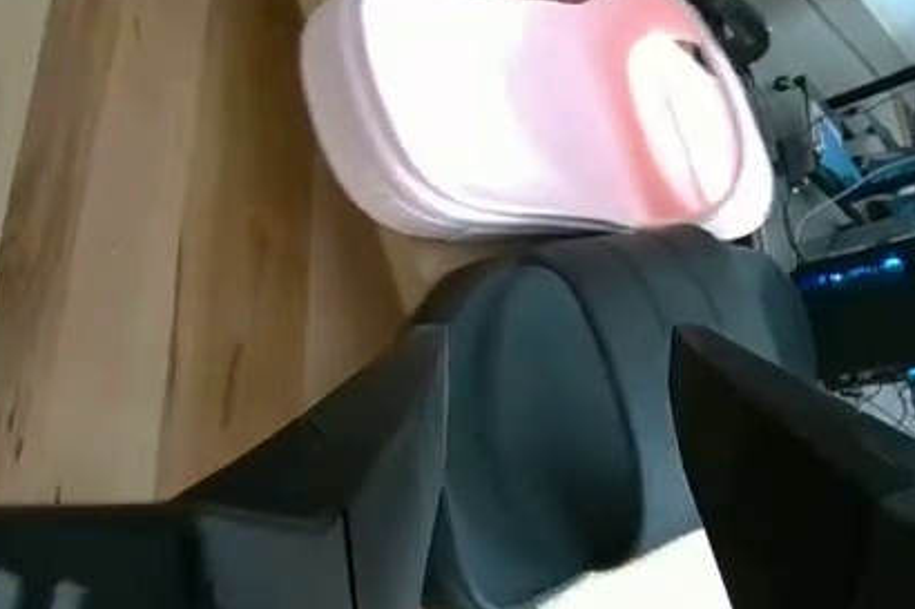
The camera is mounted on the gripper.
- The shelved black slide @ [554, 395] within 5 cm of the fingers' ends? Return a boolean.
- false
- Shift needed to aim at the pink slides, excluding any forward motion?
- 0.1 cm to the left and 0.5 cm up
